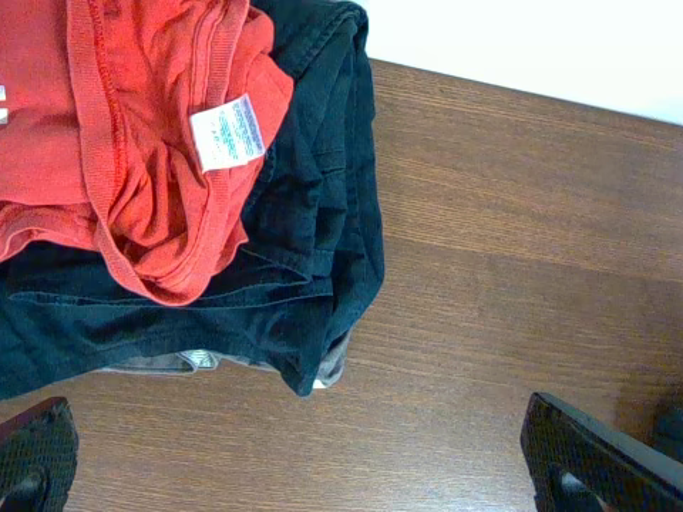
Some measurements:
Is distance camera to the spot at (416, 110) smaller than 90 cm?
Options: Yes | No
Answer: Yes
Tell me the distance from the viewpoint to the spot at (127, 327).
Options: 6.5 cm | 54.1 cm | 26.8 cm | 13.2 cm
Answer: 26.8 cm
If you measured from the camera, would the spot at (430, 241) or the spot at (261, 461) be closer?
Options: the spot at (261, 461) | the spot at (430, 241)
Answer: the spot at (261, 461)
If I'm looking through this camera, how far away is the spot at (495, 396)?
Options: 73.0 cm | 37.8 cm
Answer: 37.8 cm
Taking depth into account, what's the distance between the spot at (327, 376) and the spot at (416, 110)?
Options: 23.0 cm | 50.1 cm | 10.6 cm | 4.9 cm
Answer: 23.0 cm
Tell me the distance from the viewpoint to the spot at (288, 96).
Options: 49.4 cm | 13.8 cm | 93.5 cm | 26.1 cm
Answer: 26.1 cm
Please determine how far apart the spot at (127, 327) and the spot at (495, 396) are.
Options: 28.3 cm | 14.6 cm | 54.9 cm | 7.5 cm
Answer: 28.3 cm
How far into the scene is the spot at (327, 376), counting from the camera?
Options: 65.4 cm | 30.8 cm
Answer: 30.8 cm
